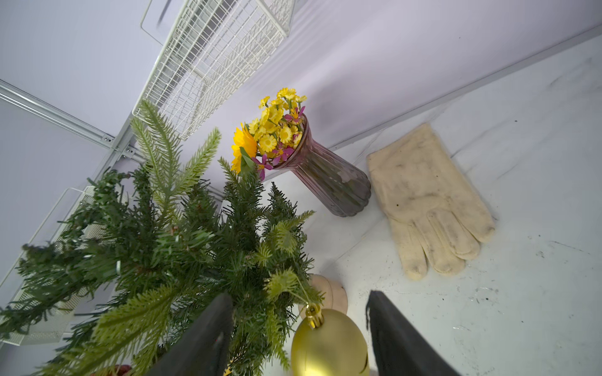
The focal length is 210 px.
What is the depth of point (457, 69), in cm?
39.0
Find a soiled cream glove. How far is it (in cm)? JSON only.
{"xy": [433, 208], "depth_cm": 33.6}
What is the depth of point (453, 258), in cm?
29.3
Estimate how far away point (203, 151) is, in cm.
19.2
